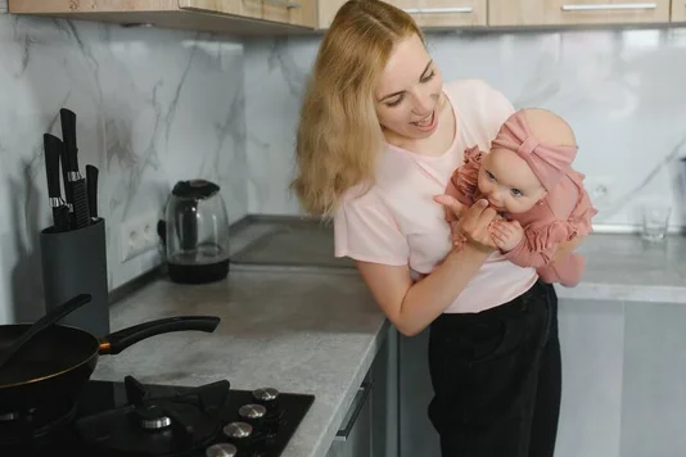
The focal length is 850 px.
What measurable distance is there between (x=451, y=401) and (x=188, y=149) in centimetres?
97

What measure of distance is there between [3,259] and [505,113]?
2.94 ft

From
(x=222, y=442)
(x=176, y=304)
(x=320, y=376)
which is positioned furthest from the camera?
(x=176, y=304)

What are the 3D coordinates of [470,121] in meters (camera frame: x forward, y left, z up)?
(1.50, -0.23, 0.19)

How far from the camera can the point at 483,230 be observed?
1273mm

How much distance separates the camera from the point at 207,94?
7.38ft

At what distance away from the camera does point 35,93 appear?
57.0 inches

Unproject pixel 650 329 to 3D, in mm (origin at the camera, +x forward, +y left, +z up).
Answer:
(2321, -833, -273)

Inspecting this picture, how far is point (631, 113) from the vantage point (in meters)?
2.32

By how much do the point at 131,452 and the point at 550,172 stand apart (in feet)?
2.25

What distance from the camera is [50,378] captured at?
105 cm

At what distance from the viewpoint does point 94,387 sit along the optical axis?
4.24ft

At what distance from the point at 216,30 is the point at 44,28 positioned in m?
0.74

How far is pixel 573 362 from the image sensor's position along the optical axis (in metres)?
2.03

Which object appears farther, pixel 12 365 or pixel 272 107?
pixel 272 107

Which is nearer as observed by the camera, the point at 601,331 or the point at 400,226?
the point at 400,226

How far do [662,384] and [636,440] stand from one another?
0.18 m

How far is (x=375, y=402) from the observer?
1831 mm

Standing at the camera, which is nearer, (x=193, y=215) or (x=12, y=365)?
(x=12, y=365)

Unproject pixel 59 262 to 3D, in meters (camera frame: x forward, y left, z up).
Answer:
(1.34, 0.45, -0.05)

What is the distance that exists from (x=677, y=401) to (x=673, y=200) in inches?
21.6

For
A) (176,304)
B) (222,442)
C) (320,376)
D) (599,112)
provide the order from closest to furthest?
(222,442) → (320,376) → (176,304) → (599,112)

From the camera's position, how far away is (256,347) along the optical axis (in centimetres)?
148
